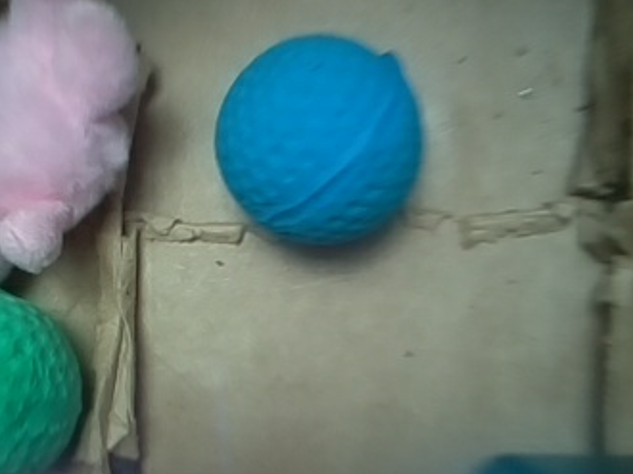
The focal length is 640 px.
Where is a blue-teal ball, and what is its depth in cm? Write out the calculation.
Location: (319, 137)
Endpoints: (318, 35), (318, 244)
Size in pixels = 244 - 35 = 209 px
Actual size ~ 3.8 cm
Distance from the camera = focal length * actual size / size in pixels = 640 * 3.8 / 209 = 11.6 cm
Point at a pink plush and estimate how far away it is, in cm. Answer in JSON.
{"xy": [8, 150], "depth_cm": 11.8}
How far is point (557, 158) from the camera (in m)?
0.139
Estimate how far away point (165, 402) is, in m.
0.144
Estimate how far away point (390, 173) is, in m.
0.112
